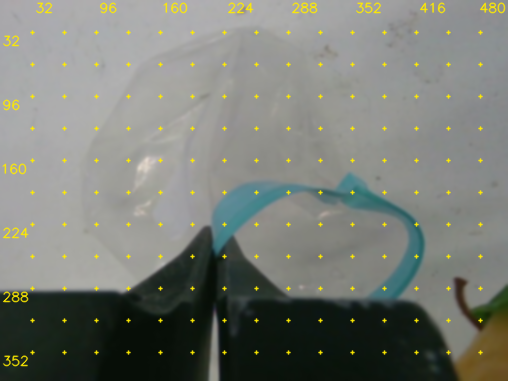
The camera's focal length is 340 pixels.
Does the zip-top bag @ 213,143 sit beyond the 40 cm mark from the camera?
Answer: no
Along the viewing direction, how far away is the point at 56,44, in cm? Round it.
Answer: 38 cm
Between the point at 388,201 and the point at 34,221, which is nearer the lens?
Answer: the point at 388,201
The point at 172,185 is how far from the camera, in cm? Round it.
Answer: 35 cm
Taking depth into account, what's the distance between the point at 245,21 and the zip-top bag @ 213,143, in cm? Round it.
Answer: 13 cm
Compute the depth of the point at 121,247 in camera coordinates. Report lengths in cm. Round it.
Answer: 36 cm
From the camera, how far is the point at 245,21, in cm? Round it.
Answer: 35 cm
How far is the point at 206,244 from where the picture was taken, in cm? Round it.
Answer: 12 cm
